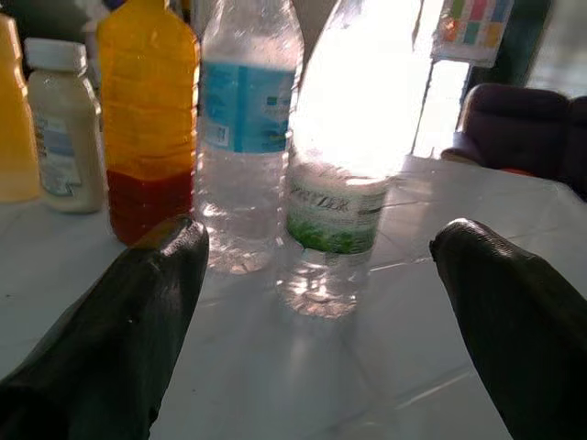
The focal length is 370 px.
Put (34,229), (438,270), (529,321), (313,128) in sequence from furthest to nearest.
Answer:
(34,229) > (313,128) > (438,270) > (529,321)

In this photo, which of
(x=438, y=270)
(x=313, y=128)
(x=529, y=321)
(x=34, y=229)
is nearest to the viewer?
(x=529, y=321)

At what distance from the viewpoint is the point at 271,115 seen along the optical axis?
22.8 cm

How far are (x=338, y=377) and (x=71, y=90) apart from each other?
0.288 meters

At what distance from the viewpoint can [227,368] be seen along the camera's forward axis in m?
0.189

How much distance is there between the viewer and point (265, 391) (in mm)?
178

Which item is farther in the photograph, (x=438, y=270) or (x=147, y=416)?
(x=438, y=270)

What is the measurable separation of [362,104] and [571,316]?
0.145 m

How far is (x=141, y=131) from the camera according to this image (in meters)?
0.250

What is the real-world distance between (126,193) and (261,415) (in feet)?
0.606

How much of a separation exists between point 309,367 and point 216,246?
0.117m

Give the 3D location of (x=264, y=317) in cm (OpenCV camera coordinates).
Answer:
(-1.8, 6.3, 22.8)

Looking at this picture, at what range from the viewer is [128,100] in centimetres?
24.1

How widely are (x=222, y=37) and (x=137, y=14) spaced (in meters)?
0.059

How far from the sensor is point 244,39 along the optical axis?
0.213m

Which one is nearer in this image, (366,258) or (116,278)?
(116,278)

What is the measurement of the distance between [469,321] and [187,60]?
9.18 inches

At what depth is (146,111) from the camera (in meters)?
0.244

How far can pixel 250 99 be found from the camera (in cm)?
22.1

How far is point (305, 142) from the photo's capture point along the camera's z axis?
0.665 ft

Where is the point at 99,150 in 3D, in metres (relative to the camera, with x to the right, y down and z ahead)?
(-0.171, -0.057, 0.326)

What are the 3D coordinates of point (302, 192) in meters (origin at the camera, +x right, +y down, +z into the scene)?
(0.005, -0.013, 0.212)

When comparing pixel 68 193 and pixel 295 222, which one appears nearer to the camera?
pixel 295 222
